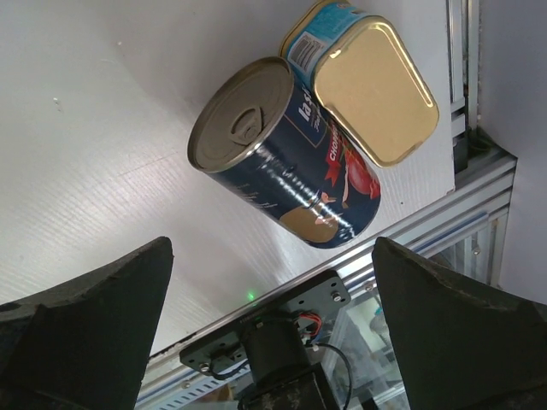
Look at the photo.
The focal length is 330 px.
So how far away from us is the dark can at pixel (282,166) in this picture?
Its depth is about 16.9 centimeters.

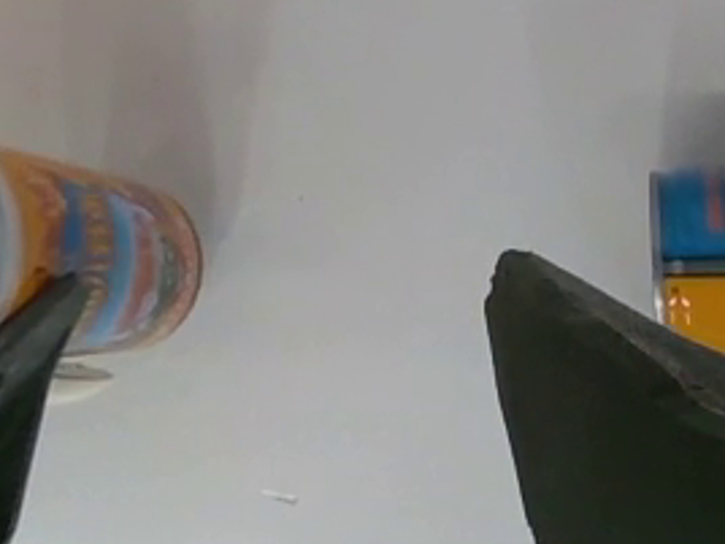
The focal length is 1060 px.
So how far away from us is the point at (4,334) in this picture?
Its depth is about 26.4 centimeters.

